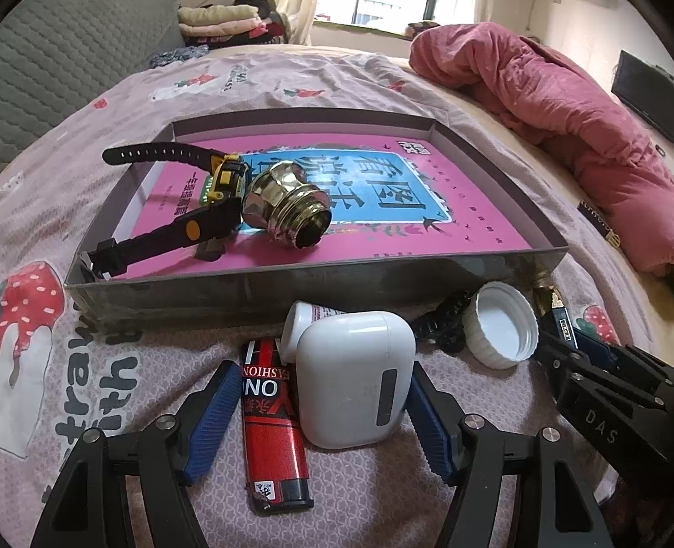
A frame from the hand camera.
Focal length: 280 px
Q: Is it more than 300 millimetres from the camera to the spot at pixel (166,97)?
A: yes
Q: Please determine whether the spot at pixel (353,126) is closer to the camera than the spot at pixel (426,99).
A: yes
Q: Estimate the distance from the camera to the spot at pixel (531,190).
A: 285 millimetres
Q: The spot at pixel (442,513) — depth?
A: 79 millimetres
